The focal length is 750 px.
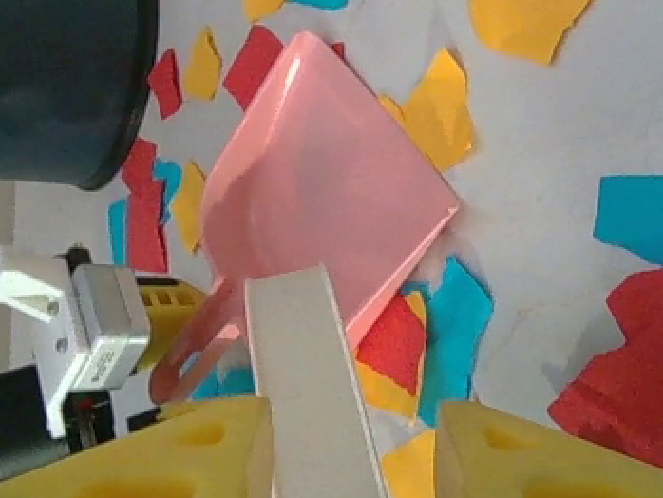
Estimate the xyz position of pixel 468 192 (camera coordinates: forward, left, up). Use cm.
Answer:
(30.1, -5.5, 2.3)

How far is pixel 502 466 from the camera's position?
0.248ft

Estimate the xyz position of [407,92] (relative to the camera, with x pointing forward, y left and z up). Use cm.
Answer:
(33.0, -3.4, 7.0)

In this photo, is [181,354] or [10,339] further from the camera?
[10,339]

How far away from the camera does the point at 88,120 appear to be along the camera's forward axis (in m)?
0.547

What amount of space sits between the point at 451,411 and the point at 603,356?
7.08 inches

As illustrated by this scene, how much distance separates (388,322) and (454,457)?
0.832 feet

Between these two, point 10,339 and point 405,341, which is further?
point 10,339

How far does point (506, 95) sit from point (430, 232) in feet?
0.219

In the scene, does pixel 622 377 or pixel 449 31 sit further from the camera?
pixel 449 31

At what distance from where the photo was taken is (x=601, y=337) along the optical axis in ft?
0.831

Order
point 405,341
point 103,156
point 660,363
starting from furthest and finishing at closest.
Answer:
point 103,156
point 405,341
point 660,363

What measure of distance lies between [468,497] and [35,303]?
27.8 centimetres

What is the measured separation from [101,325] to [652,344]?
0.204 metres

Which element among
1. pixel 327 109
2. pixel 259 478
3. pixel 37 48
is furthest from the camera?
pixel 37 48

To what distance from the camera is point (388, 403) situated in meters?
0.337

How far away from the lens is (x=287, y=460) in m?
0.161

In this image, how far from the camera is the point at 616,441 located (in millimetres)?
248

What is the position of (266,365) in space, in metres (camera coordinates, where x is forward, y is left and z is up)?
(0.171, 0.014, -0.026)

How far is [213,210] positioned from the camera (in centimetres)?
45.0

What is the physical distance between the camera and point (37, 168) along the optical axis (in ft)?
1.885

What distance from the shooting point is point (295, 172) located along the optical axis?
398 mm

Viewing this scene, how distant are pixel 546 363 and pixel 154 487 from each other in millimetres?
217
